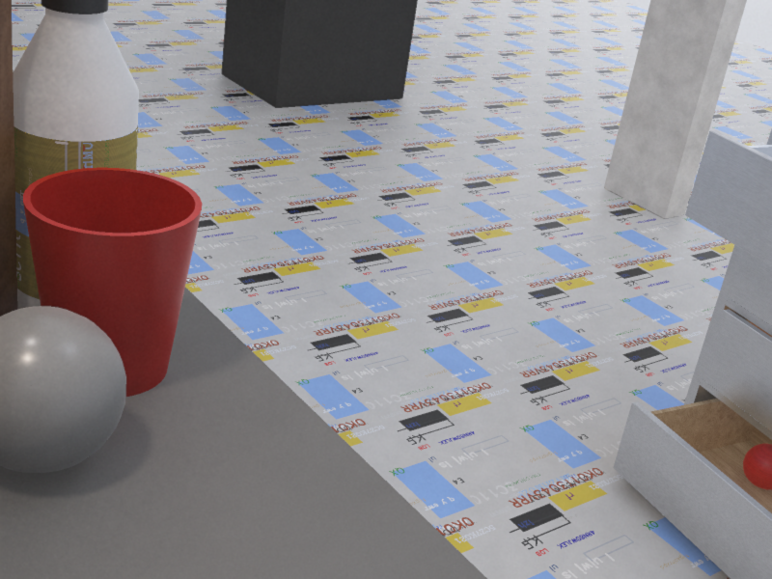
The z-distance from the camera to the cup @ [116, 264] is 44cm.
The z-distance from the camera to the ball @ [56, 389] is 39cm.
The z-distance from the camera to point [143, 323] is 46cm.
The z-distance from the camera to point [110, 261] is 44cm.
The z-distance from the camera to point [74, 3] is 47cm.
The z-distance from the camera to point [319, 448] is 47cm.
The camera sees point [352, 32] at a depth of 314cm.
Measured from the camera, point [190, 341] is 53cm away.
